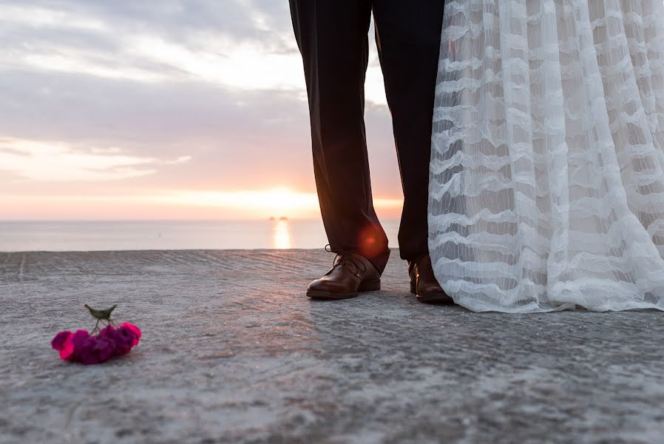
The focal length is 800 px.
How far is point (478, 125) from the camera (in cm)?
207.6
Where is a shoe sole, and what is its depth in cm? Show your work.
Location: (346, 295)
Edge pixels: (307, 295), (379, 286)
Apparent span = sqrt((379 - 307)**2 + (295 - 286)**2) = 73 px
Physical span ~ 20.6 cm
Depth = focal length * physical span / apparent span = 800 * 20.6 / 73 = 225.8 cm
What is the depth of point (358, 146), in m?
2.25
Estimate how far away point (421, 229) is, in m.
2.17
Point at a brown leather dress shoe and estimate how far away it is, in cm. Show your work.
Location: (346, 278)
Edge pixels: (307, 292), (375, 268)
Apparent span = sqrt((375 - 307)**2 + (292 - 268)**2) = 72 px
Physical span ~ 19.7 cm
Depth = focal length * physical span / apparent span = 800 * 19.7 / 72 = 218.9 cm
